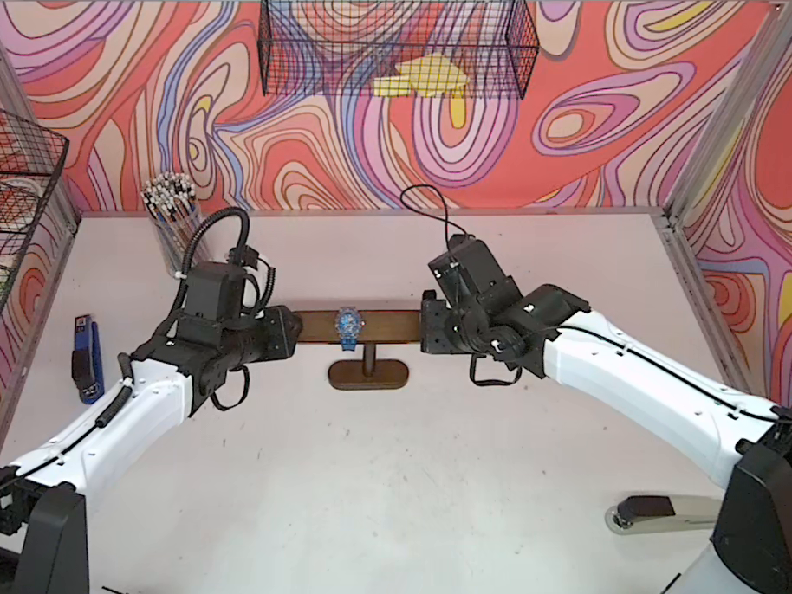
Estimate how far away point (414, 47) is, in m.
1.014
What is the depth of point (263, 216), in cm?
126.1
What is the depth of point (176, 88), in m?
1.062
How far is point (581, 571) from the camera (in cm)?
81.9
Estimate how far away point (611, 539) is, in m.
0.844
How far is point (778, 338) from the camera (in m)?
0.985
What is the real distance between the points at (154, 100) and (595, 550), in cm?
96.1
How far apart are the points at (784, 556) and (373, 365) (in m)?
0.596
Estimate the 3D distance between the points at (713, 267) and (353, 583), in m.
0.855
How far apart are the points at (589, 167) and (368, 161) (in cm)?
41.7
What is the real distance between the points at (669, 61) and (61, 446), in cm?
103.8
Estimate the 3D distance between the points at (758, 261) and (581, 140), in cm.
34.8
